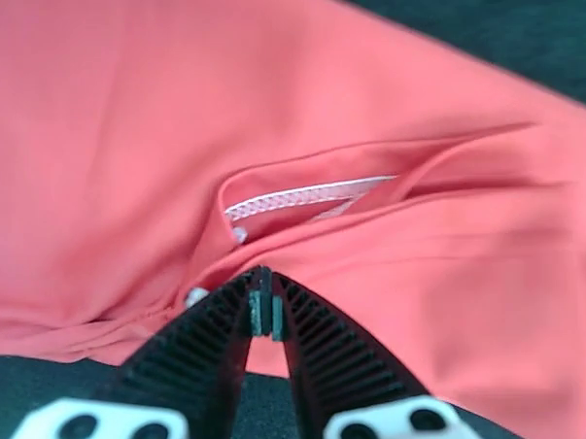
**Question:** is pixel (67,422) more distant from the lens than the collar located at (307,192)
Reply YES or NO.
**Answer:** NO.

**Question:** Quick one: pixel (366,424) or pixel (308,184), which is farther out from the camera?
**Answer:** Pixel (308,184).

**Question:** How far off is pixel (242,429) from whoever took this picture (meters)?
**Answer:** 0.194 m.

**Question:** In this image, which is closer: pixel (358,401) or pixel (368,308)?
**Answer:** Pixel (358,401).

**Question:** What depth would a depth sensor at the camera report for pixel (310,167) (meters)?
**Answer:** 0.140 m.

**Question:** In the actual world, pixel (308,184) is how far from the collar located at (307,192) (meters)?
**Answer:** 0.003 m.

